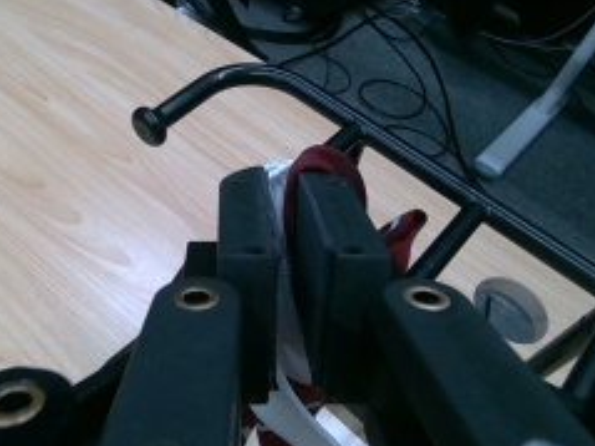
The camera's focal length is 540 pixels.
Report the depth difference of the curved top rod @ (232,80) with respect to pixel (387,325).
From the viewpoint, the curved top rod @ (232,80) is farther than pixel (387,325) by approximately 110 millimetres.

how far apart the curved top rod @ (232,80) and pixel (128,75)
The distance of the curved top rod @ (232,80) from pixel (128,75) is about 314 millimetres.

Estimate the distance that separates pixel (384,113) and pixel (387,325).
The distance from pixel (384,113) to pixel (387,325) is 1487 millimetres.

